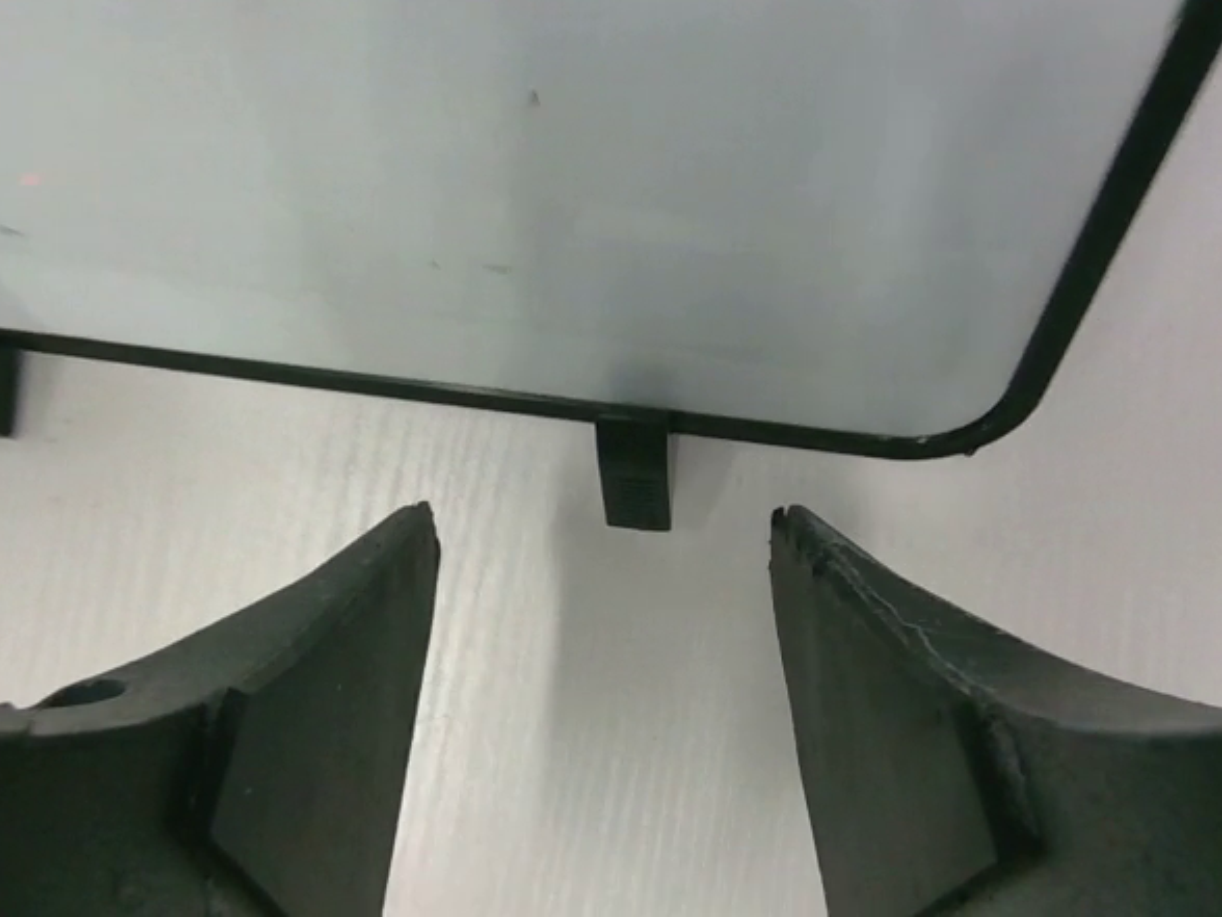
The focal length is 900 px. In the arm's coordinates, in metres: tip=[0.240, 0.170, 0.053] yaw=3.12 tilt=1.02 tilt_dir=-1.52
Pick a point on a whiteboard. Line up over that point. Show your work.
Whiteboard: pixel (661, 163)
Going straight down, the gripper lands at: (620, 524)
Gap right in the picture ≈ 0.012 m
Gap up in the picture ≈ 0.048 m
Picture right, in the arm's axes = (cos(yaw), sin(yaw)) = (cos(3.12), sin(3.12)) = (-1.000, 0.022)
Picture up, in the arm's axes = (-sin(yaw), cos(yaw)) = (-0.022, -1.000)
Move = gap right × picture right + gap up × picture up = 0.012 × (-1.000, 0.022) + 0.048 × (-0.022, -1.000) = (-0.013, -0.048) m
Target = tip + move = (0.240, 0.170) + (-0.013, -0.048) = (0.227, 0.122) m
Distance to move = √((-0.013)² + (-0.048)²) = 0.050 m
Lined up already (within 0.02 m)? 0.050 ≥ 0.02, so no
